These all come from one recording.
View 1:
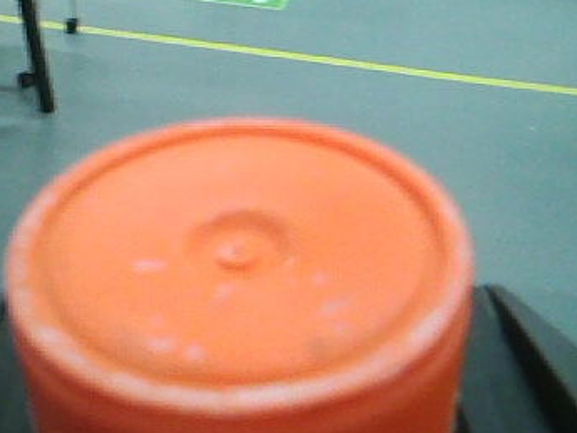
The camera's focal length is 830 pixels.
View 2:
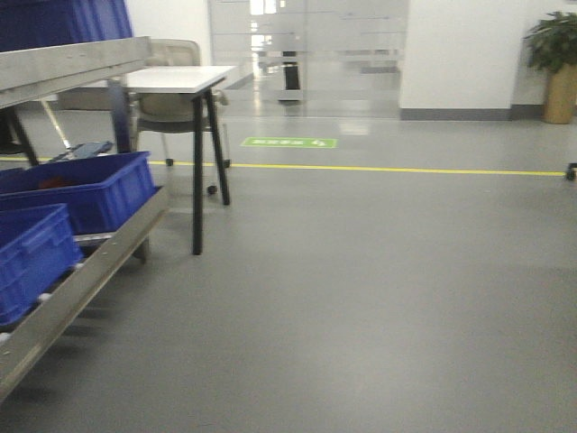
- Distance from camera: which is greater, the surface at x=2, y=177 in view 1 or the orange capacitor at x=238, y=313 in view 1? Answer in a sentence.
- Comparing the surface at x=2, y=177 in view 1 with the orange capacitor at x=238, y=313 in view 1, the object at greater depth is the surface at x=2, y=177 in view 1.
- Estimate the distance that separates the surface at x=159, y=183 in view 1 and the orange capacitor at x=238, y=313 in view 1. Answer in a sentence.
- Between the surface at x=159, y=183 in view 1 and the orange capacitor at x=238, y=313 in view 1, the distance is 1.9 cm.
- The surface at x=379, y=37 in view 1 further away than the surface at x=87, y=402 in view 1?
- yes
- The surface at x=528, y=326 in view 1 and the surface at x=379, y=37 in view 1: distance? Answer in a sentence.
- The vector from the surface at x=528, y=326 in view 1 to the surface at x=379, y=37 in view 1 has a length of 317.8 cm.
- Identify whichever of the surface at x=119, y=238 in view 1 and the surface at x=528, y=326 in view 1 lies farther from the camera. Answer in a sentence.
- Measured from the camera, the farther of the surface at x=119, y=238 in view 1 and the surface at x=528, y=326 in view 1 is the surface at x=528, y=326 in view 1.
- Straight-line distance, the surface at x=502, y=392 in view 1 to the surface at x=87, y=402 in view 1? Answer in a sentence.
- From the surface at x=502, y=392 in view 1 to the surface at x=87, y=402 in view 1 it is 5.9 cm.
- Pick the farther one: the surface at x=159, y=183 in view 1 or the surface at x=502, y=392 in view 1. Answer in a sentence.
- Comparing the surface at x=159, y=183 in view 1 with the surface at x=502, y=392 in view 1, the object at greater depth is the surface at x=502, y=392 in view 1.
